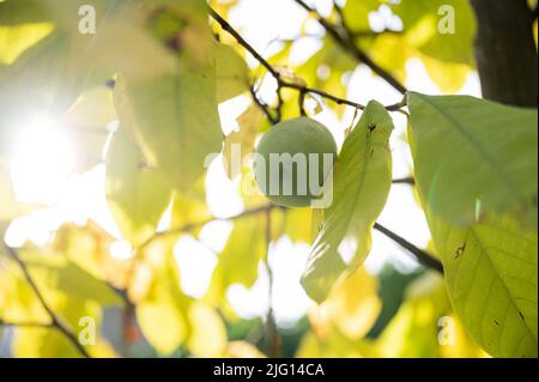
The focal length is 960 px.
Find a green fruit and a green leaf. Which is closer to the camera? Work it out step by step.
Green fruit: at (294, 162), depth: about 76.4 cm
Green leaf: at (352, 202), depth: about 64.7 cm
Depths: 64.7 < 76.4
Closer: green leaf
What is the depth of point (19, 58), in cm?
67.0
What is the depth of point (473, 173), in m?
0.57
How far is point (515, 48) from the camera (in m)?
1.03
